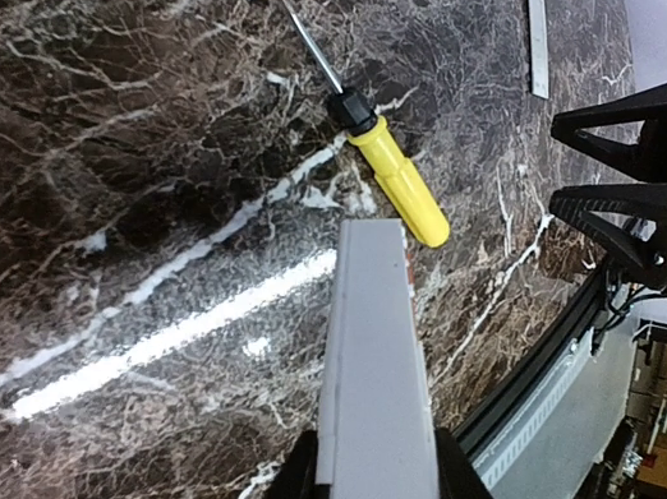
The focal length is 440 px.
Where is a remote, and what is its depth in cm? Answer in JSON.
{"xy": [376, 368], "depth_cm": 9.4}
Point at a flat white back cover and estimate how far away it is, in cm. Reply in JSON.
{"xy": [536, 15], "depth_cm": 32.2}
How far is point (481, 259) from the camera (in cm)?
29.1
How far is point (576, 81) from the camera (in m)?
0.397
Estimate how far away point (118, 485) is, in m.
0.133
